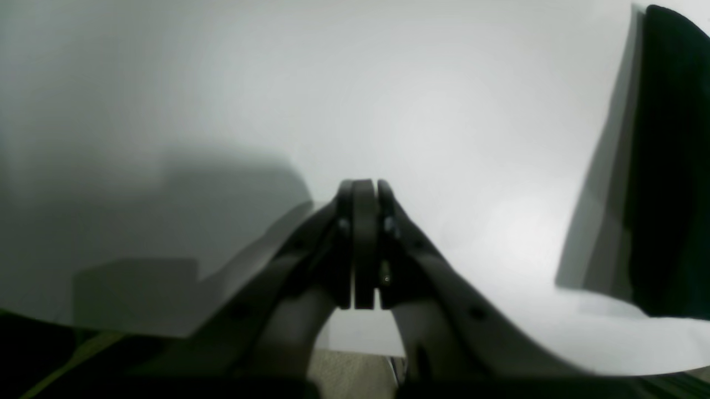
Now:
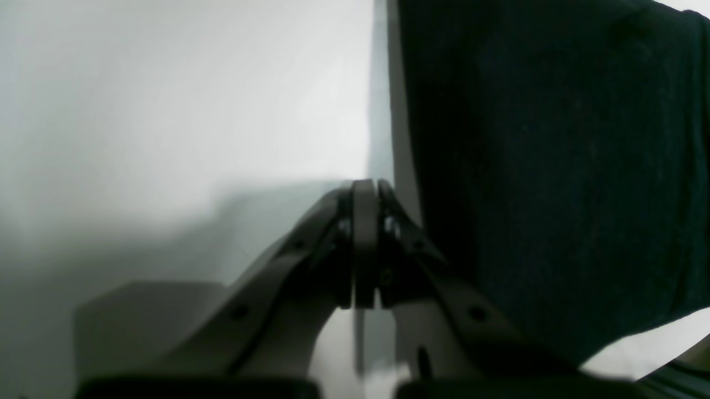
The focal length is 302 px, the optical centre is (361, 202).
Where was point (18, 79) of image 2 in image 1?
[409, 40]
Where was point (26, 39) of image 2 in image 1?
[418, 18]
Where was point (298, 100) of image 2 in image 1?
[559, 88]
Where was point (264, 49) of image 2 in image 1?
[546, 53]
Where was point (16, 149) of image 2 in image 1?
[398, 80]
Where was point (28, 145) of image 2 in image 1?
[404, 79]
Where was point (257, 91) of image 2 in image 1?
[536, 77]
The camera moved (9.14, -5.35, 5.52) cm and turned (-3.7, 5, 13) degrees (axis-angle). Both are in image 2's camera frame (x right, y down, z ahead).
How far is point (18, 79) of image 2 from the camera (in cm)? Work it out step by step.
Match in image 1: (409, 40)
Lens distortion: too large to triangulate
Estimated depth: about 8.5 cm
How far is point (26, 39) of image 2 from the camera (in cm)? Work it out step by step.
Match in image 1: (418, 18)
Lens distortion: too large to triangulate
Estimated depth: about 8.5 cm
